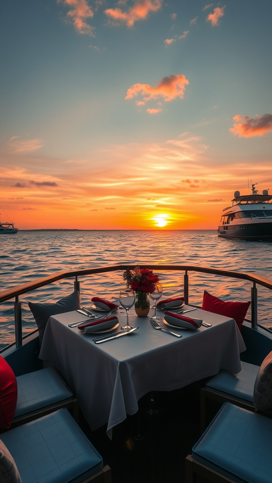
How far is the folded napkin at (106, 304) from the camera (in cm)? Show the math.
Opposite edges: (91, 299), (116, 309)
Actual size across the line of sight ≈ 20.8 cm
Apparent size = √((116 - 91)² + (309 - 299)²) = 27 px
Focal length ≈ 260 px
Distance from the camera = focal length · actual size / apparent size = 260 · 20.8 / 27 = 200.3 cm
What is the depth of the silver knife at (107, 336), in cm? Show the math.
Opposite edges: (93, 341), (123, 330)
Actual size across the line of sight ≈ 18.1 cm
Apparent size = √((123 - 93)² + (341 - 330)²) = 32 px
Distance from the camera = focal length · actual size / apparent size = 260 · 18.1 / 32 = 147.1 cm
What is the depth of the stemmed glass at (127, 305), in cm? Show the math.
Opposite edges: (127, 288), (127, 330)
Actual size across the line of sight ≈ 26.5 cm
Apparent size = 330 - 288 = 42 px
Distance from the camera = focal length · actual size / apparent size = 260 · 26.5 / 42 = 164.0 cm
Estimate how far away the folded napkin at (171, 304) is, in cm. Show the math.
Opposite edges: (156, 305), (184, 301)
Actual size across the line of sight ≈ 21.7 cm
Apparent size = √((184 - 156)² + (305 - 301)²) = 28 px
Distance from the camera = focal length · actual size / apparent size = 260 · 21.7 / 28 = 201.5 cm
